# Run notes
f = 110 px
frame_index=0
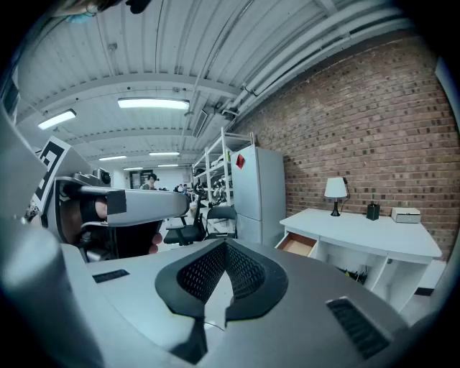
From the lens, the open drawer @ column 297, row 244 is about 0.8 meters away.
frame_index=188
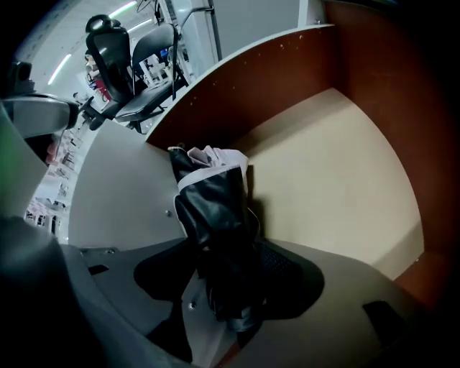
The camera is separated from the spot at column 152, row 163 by 0.1 meters.
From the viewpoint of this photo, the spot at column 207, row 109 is 0.1 meters away.
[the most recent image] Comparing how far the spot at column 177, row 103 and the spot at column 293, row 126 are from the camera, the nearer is the spot at column 177, row 103.
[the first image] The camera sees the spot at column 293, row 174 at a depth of 1.3 meters.
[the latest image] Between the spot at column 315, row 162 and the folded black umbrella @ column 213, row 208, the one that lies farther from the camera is the spot at column 315, row 162.
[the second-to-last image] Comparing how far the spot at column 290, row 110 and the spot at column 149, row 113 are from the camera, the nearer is the spot at column 290, row 110.
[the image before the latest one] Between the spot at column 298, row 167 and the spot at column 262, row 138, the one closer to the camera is the spot at column 298, row 167.
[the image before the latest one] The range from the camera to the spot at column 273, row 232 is 1.3 meters.
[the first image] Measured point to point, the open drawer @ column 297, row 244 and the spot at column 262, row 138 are 1.6 meters apart.
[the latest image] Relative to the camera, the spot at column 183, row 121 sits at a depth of 0.1 meters.
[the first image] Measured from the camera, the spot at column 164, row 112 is 2.0 meters away.
